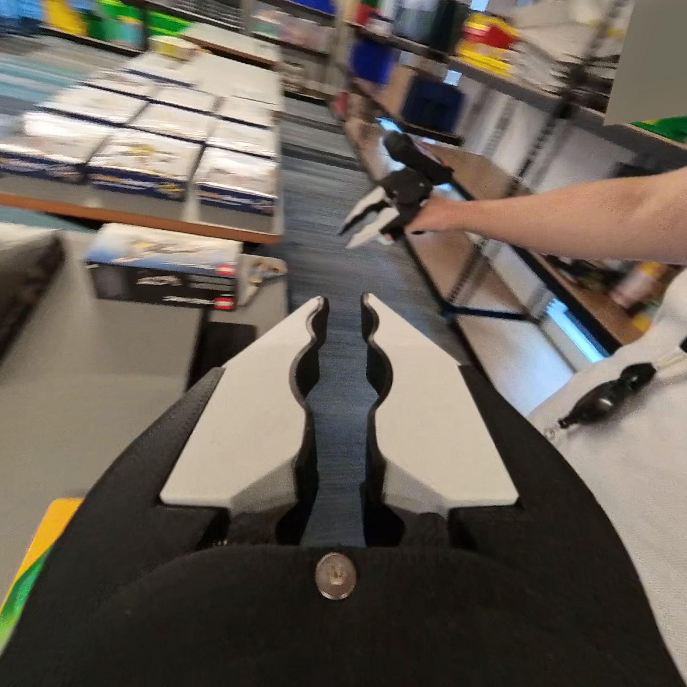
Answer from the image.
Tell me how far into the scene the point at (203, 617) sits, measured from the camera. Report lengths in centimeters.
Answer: About 4.8 centimeters.
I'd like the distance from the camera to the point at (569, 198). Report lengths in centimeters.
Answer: The point at (569, 198) sits about 44.7 centimeters away.
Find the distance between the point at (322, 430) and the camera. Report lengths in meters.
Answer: Close to 1.409 meters.
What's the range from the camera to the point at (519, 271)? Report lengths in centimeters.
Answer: Roughly 241.0 centimeters.
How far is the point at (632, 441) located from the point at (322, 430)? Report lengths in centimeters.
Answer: Straight line: 122.4 centimeters.
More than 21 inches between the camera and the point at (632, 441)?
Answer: no
